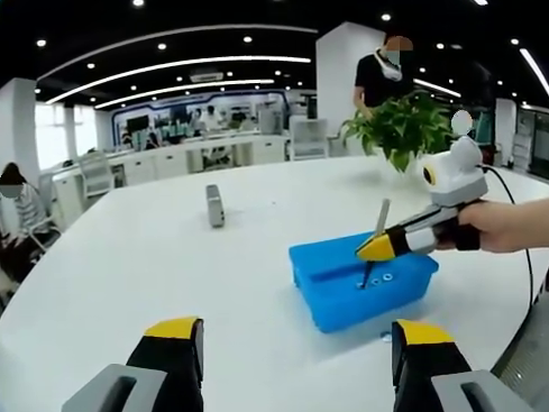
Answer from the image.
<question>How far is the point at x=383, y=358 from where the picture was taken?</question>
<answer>Approximately 18.4 centimeters.</answer>
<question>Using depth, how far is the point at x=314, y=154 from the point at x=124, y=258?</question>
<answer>Approximately 288.0 centimeters.</answer>
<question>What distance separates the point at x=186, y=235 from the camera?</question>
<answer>Approximately 48.3 centimeters.</answer>
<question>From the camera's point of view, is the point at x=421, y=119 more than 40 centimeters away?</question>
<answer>Yep.</answer>
